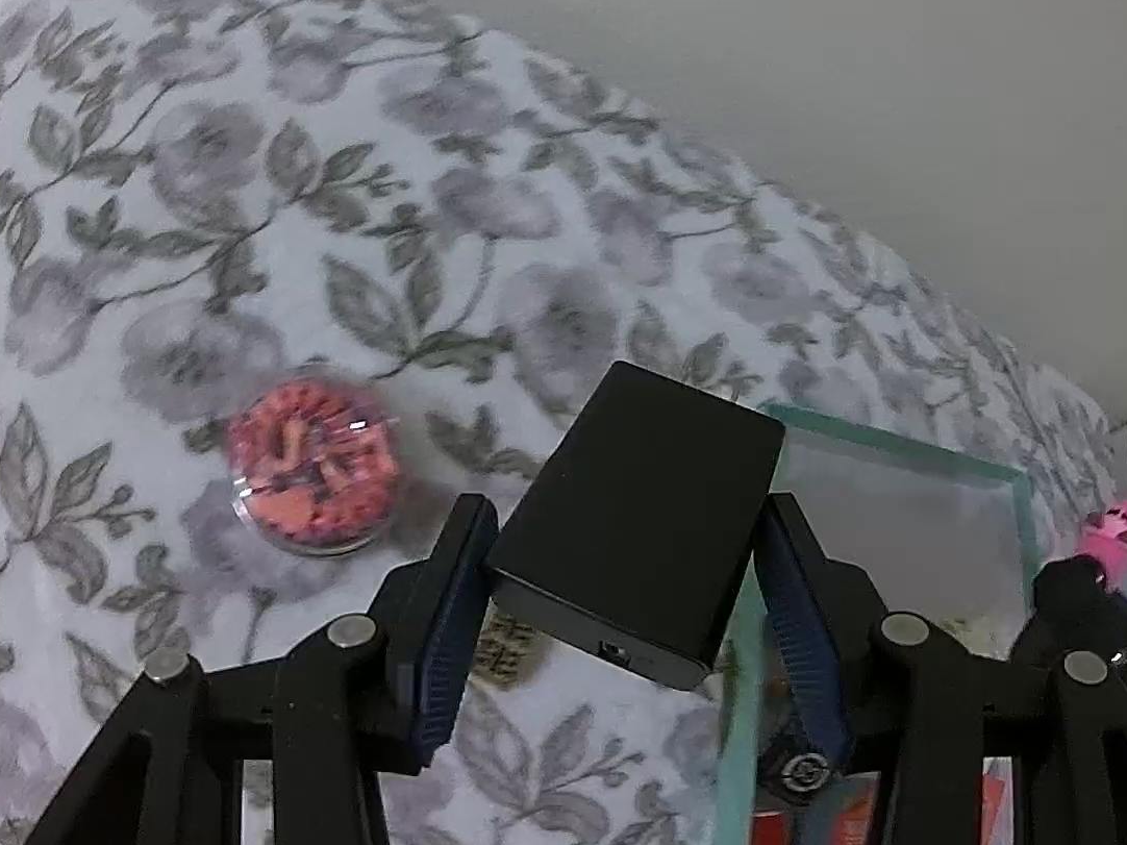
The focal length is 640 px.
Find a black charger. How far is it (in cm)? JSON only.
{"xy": [620, 553], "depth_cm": 10.0}
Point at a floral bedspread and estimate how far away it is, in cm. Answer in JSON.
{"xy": [116, 164], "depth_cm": 23.5}
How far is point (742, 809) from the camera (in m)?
0.199
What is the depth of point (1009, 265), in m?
0.461
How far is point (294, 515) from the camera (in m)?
0.190
